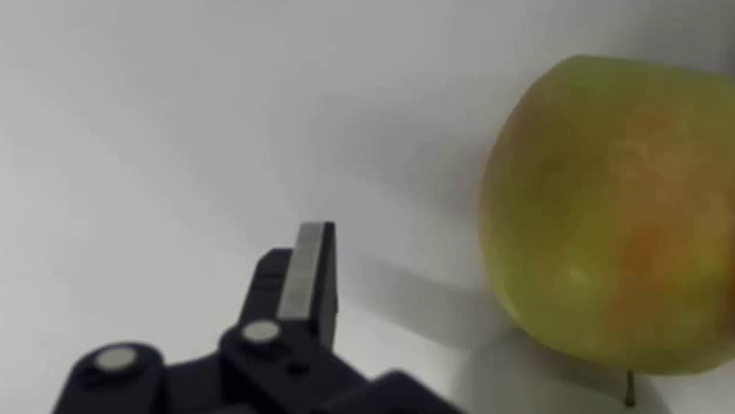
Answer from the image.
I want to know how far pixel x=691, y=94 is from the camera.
15.4 cm
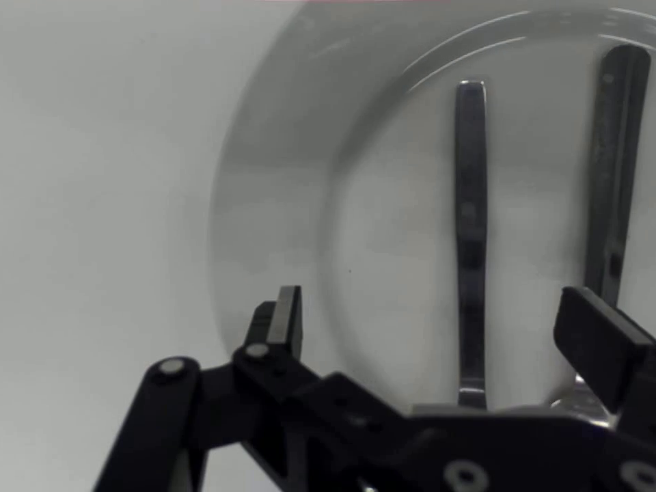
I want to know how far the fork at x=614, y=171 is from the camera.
17.2 cm
